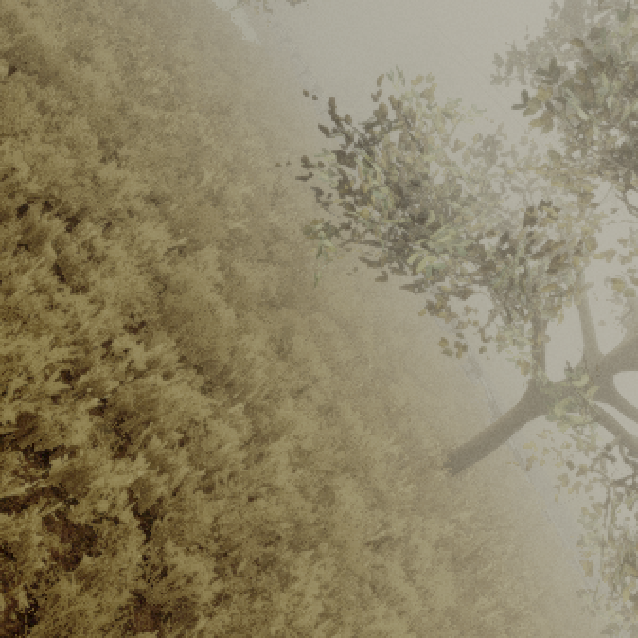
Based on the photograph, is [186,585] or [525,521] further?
[525,521]

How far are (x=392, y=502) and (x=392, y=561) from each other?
2.50 feet

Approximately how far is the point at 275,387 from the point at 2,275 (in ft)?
11.2

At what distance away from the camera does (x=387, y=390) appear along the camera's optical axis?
10520 millimetres

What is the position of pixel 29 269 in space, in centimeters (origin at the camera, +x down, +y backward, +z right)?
(-39, -465, -221)

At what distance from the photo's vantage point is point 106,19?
9.71 metres

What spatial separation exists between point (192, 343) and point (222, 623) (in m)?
2.60

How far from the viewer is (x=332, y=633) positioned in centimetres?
517

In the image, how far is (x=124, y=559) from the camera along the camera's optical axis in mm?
3765

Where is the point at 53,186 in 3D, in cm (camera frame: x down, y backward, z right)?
(-120, -540, -237)

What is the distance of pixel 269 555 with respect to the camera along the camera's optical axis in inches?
220

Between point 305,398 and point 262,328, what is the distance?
1.31m

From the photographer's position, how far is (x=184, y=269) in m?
6.32

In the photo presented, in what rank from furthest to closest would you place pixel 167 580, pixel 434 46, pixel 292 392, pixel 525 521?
pixel 434 46 > pixel 525 521 > pixel 292 392 > pixel 167 580

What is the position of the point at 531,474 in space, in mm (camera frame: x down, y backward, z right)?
(5738, -22783, 7913)

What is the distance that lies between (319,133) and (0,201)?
23.5m

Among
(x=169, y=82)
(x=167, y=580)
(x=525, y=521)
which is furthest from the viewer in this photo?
(x=525, y=521)

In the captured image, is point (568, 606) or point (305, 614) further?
point (568, 606)

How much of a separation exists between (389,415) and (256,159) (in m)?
5.97

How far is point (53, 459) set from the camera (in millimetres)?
4172

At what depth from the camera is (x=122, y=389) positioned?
4774mm

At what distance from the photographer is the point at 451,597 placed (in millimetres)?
7838

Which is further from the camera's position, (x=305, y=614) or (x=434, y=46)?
(x=434, y=46)
